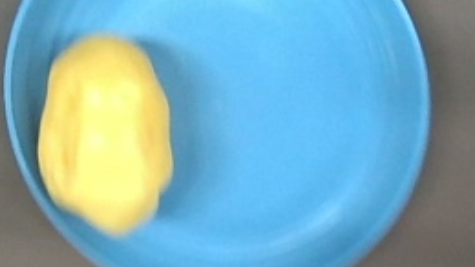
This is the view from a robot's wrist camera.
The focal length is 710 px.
1. Work out how long the potato at x=106, y=130 is.
A. 17.5 cm
B. 68.4 cm
C. 34.6 cm
D. 8.8 cm
D. 8.8 cm
2. Could you tell me the width of the potato at x=106, y=130?
A. 5.8 cm
B. 9.7 cm
A. 5.8 cm
3. From the camera, how far is the plate at x=309, y=68?
A. 33.5 cm
B. 50.0 cm
A. 33.5 cm
4. Please tell me the depth of the potato at x=106, y=130 as seen from the camera.
A. 59.7 cm
B. 30.2 cm
B. 30.2 cm
